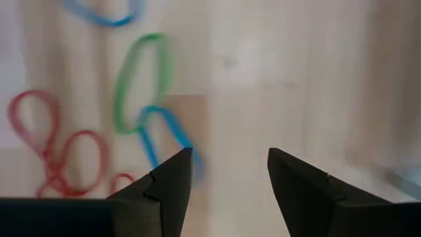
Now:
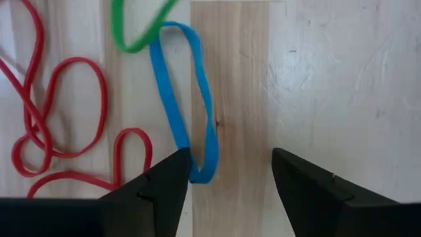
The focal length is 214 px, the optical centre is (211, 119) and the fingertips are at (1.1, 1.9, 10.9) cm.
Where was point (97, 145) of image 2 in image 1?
[97, 187]
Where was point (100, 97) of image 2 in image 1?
[99, 156]
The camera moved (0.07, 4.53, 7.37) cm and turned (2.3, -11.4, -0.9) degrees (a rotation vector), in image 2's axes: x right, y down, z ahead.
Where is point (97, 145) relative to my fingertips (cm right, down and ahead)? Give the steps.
Same point in image 1: (97, 187)
Lens distortion: small
Corrected for the turn = (97, 187) rotated by (-2.3, 11.4, 0.9) degrees = (145, 189)
Disparity in x = 145 - 97 = 48 px
Pixels from centre = 145 - 211 = -66 px
Depth = (focal length · move right - pixels from centre · move ahead) / disparity = (214 · 0.07 - (-66) · 7.37) / 48 = (14.98 - (-486.42)) / 48 = 501.4 / 48 = 10.4 cm
Right of the camera = (x - centre x) · depth / focal length = (97 - 211) · 10.4 / 214 = -5.5 cm
Down from the camera = (y - centre y) · depth / focal length = (145 - 119) · 10.4 / 214 = 1.3 cm
From the fingertips = (right, down, depth) - fingertips = (-5.5, 1.3, 10.4) - (1.1, 1.9, 10.9) = (-6.6, -0.6, -0.5) cm
Would the fingertips close on that exact spot? no
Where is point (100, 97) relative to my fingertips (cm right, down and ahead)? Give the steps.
Same point in image 1: (99, 156)
Lens distortion: small
Corrected for the turn = (99, 156) rotated by (-2.3, 11.4, 0.9) degrees = (148, 160)
Disparity in y = 160 - 97 = 63 px
Pixels from centre = 160 - 119 = 41 px
Depth = (focal length · move down - pixels from centre · move ahead) / disparity = (214 · 4.53 - 41 · 7.37) / 63 = (969.42 - 302.17) / 63 = 667.25 / 63 = 10.6 cm
Right of the camera = (x - centre x) · depth / focal length = (100 - 211) · 10.6 / 214 = -5.5 cm
Down from the camera = (y - centre y) · depth / focal length = (97 - 119) · 10.6 / 214 = -1.1 cm
From the fingertips = (right, down, depth) - fingertips = (-5.5, -1.1, 10.6) - (1.1, 1.9, 10.9) = (-6.6, -3.0, -0.3) cm
Would the fingertips close on that exact spot? no
